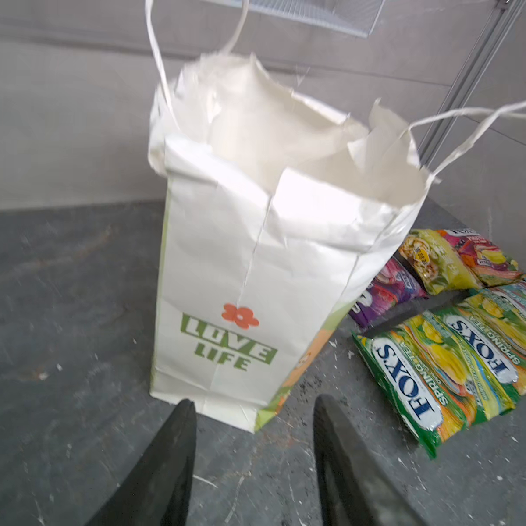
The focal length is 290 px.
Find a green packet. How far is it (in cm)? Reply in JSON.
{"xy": [432, 415], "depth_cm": 30.4}
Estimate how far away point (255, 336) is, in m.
0.202
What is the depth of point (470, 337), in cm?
40.0
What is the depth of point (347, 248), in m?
0.145
